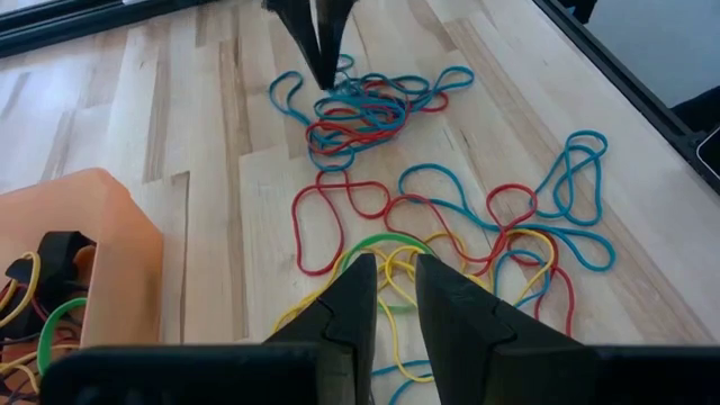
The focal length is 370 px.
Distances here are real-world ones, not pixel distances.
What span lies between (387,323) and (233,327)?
100 millimetres

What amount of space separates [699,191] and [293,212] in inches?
10.92

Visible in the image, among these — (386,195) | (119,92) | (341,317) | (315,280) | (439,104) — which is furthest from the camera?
(119,92)

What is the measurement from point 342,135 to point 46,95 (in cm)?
35.4

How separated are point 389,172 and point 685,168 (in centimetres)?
20.5

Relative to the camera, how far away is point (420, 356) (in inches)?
8.27

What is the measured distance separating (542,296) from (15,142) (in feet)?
1.636

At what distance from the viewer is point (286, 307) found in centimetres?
23.7

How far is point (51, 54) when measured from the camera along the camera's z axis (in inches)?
17.54

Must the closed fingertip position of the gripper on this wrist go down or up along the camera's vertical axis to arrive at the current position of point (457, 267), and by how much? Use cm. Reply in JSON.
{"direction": "down", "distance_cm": 2.0}

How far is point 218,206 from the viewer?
0.288 m

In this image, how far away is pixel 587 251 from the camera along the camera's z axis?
0.228 metres

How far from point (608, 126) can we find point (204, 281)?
32.1cm

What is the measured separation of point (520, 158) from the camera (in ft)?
0.892

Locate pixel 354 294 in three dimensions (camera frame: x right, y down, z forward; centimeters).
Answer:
(-0.2, 1.9, 7.7)

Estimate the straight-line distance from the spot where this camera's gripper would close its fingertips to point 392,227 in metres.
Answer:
0.147

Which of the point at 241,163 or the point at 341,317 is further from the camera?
the point at 241,163

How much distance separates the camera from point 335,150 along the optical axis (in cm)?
29.8

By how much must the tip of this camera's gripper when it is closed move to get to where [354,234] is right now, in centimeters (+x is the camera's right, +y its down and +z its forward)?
(-1.6, 0.1, 14.8)

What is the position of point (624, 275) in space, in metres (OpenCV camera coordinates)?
(0.158, 0.042, 0.217)

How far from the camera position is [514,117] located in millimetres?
293

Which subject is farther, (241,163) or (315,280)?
(241,163)

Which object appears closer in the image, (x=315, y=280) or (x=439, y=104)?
(x=315, y=280)

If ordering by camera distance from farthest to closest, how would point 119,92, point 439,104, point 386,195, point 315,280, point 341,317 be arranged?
point 119,92 → point 439,104 → point 386,195 → point 315,280 → point 341,317

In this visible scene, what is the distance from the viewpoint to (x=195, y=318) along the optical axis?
24.2 centimetres

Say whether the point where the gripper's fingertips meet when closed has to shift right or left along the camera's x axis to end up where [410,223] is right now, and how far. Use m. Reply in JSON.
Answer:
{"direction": "right", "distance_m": 0.023}

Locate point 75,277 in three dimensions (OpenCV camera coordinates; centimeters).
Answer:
(-20.4, 5.1, 25.6)
